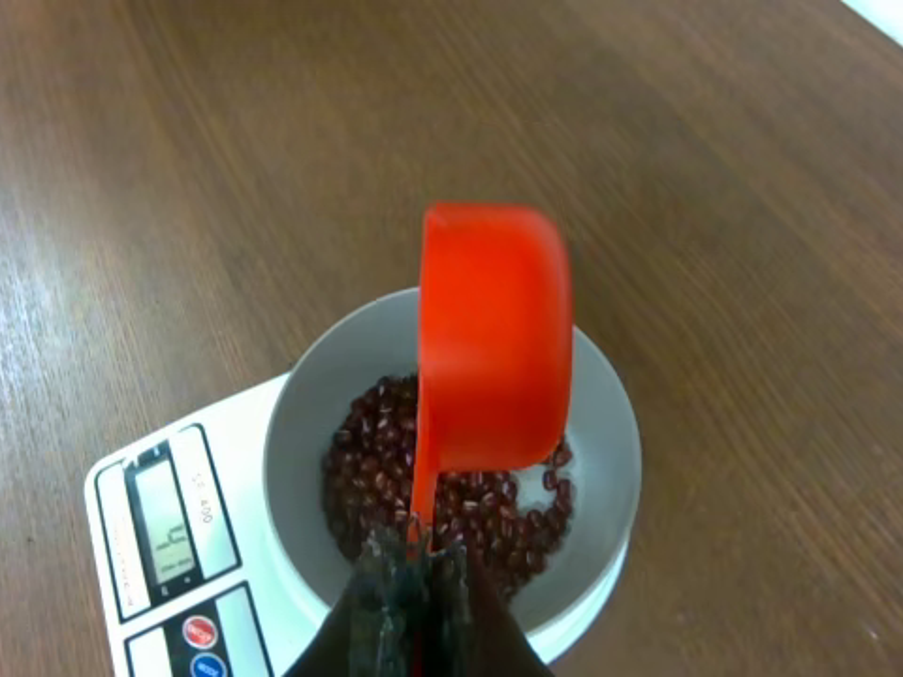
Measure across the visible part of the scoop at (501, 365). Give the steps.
Actual size ≈ 2.7 cm
Edges: (421, 363), (571, 368)
Size in the image = √((571 - 421)² + (368 - 363)²) = 150 px
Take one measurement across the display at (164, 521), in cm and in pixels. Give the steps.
Actual size ≈ 4.9 cm
Edges: (152, 466), (176, 577)
Size in the image = √((176 - 152)² + (577 - 466)²) = 114 px
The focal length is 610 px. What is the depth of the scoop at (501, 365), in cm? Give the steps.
Depth = focal length · actual size / size in the image = 610 · 2.7 / 150 = 11.0 cm
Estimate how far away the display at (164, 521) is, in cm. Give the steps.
Depth = focal length · actual size / size in the image = 610 · 4.9 / 114 = 26.2 cm
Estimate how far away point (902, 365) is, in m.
0.286
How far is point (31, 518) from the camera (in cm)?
28.5
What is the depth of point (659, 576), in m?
0.253
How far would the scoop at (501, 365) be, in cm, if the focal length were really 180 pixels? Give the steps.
Depth = focal length · actual size / size in the image = 180 · 2.7 / 150 = 3.2 cm
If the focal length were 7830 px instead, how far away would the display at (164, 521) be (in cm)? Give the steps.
Depth = focal length · actual size / size in the image = 7830 · 4.9 / 114 = 336.6 cm
